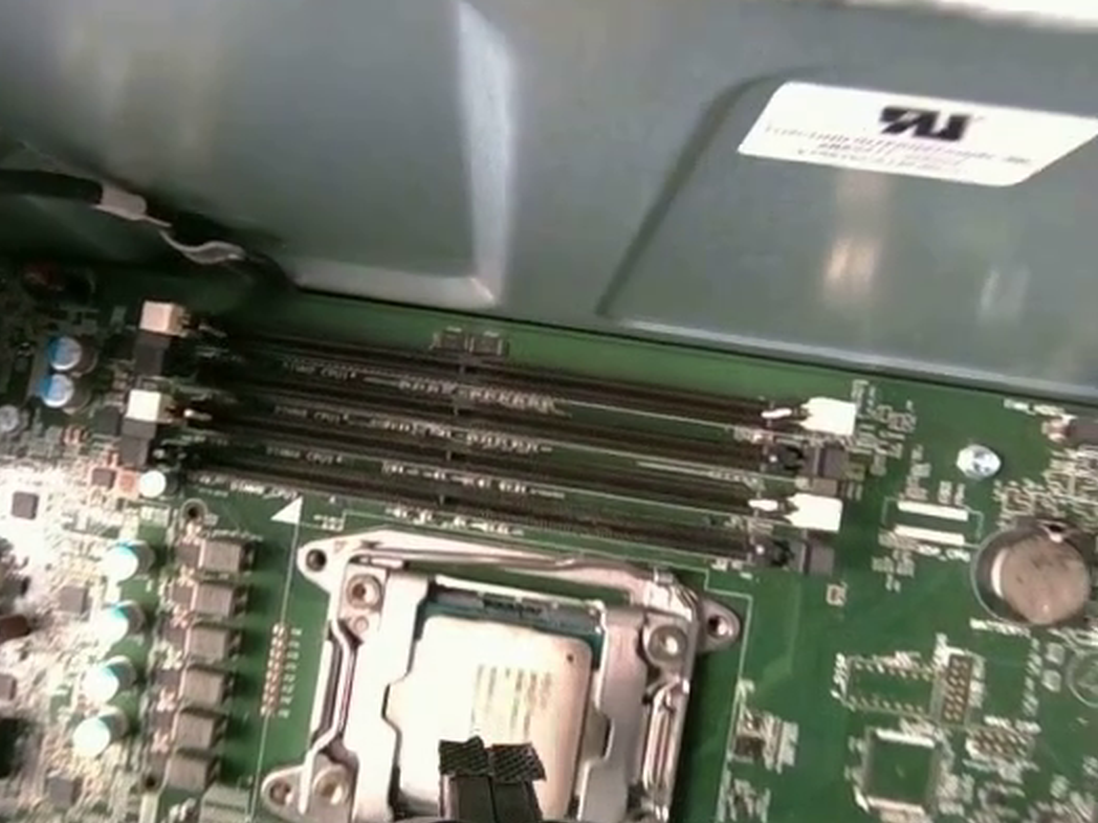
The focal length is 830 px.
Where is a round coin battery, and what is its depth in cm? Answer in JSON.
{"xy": [1040, 574], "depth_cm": 17.9}
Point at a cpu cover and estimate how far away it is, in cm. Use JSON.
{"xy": [648, 637], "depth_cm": 18.6}
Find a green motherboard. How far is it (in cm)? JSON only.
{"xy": [899, 721], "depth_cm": 18.7}
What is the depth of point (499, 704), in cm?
18.6
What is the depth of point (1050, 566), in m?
0.179
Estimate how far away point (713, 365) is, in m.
0.191
